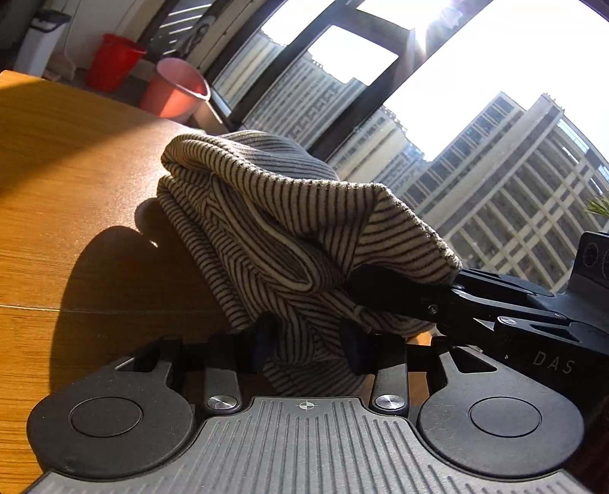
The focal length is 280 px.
the wooden table at (76, 190) z distance from camera = 136 millimeters
deeper of the point at (373, 121) and the point at (531, 275) = the point at (373, 121)
closer one (the point at (390, 60), the point at (86, 261)) = the point at (86, 261)
depth to the point at (222, 121) = 1555 millimeters
the point at (487, 258) depth (from camera) = 902 millimeters
